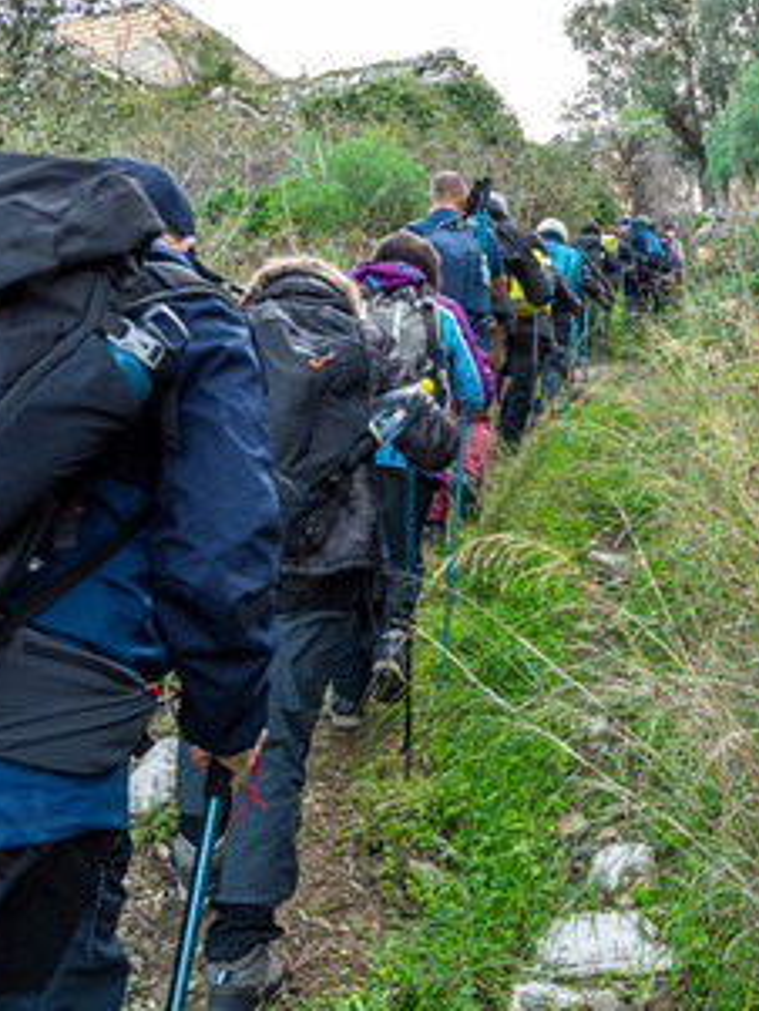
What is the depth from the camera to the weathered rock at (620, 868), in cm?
298.2
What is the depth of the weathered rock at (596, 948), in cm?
275.4
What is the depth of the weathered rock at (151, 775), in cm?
397.5
